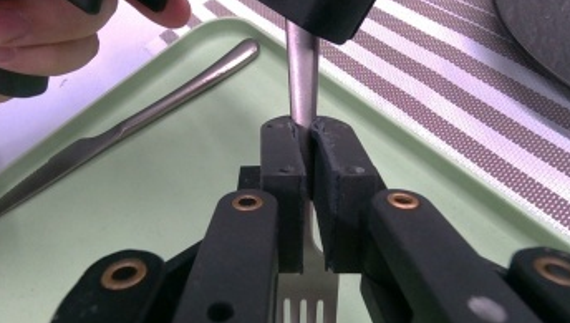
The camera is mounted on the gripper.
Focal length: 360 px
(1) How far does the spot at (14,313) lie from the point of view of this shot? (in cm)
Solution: Around 19.1cm.
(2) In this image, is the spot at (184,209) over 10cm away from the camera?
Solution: yep
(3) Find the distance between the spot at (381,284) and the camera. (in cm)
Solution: Around 7.2cm.
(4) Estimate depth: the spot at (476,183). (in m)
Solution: Roughly 0.165m.
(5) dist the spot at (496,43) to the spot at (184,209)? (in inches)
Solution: approx 8.2in
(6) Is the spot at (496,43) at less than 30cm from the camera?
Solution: yep
